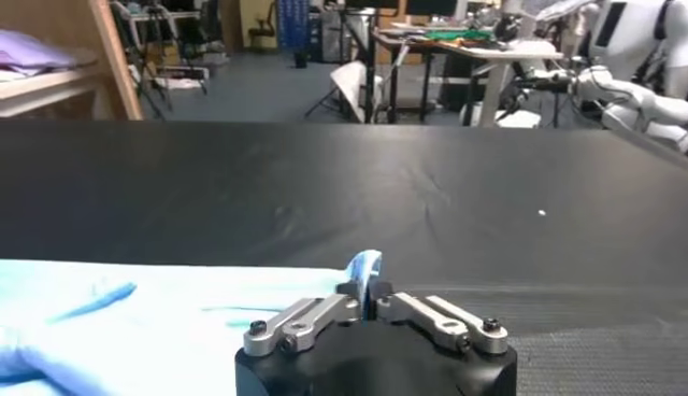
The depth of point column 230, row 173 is 0.389 m.
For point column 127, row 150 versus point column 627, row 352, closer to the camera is point column 627, row 352.
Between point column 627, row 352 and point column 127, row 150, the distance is 0.520 m.
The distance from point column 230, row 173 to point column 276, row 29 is 7.211 m.
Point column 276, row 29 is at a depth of 6.719 m.
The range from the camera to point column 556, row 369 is 0.186 m.
